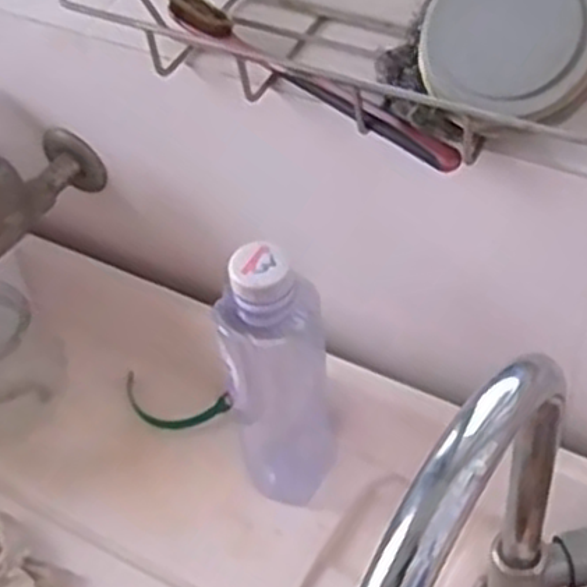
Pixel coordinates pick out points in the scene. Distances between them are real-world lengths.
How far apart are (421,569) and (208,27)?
1.051 feet

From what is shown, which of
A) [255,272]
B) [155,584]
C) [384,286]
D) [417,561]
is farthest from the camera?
[384,286]

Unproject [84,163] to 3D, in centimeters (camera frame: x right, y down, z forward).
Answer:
(-13.7, -8.5, 62.8)

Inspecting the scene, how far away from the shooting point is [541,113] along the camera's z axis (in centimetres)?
39.6

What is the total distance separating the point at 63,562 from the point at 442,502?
369 mm

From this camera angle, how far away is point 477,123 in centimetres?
40.8

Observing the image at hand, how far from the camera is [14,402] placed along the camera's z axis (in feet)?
2.17

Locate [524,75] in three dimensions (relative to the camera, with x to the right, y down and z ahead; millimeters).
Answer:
(96, -90, 395)

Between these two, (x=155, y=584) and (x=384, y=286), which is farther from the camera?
(x=384, y=286)

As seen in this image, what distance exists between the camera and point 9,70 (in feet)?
2.07

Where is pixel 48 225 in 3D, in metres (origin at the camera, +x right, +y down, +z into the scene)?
(-0.155, -0.043, 0.611)

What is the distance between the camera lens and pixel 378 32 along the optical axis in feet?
1.63

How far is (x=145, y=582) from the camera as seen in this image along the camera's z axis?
22.58 inches

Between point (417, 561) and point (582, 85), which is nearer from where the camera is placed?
point (417, 561)

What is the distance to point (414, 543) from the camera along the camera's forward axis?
26.2cm

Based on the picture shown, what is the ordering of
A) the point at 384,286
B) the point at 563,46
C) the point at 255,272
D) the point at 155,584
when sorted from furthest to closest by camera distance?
the point at 384,286, the point at 155,584, the point at 255,272, the point at 563,46

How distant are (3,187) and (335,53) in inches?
8.40

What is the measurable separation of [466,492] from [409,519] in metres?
0.02

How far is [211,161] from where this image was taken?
65.1 centimetres

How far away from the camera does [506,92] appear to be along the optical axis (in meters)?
0.40

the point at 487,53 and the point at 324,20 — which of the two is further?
the point at 324,20

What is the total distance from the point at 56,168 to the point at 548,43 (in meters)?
0.34

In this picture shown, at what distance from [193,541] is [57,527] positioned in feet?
0.27
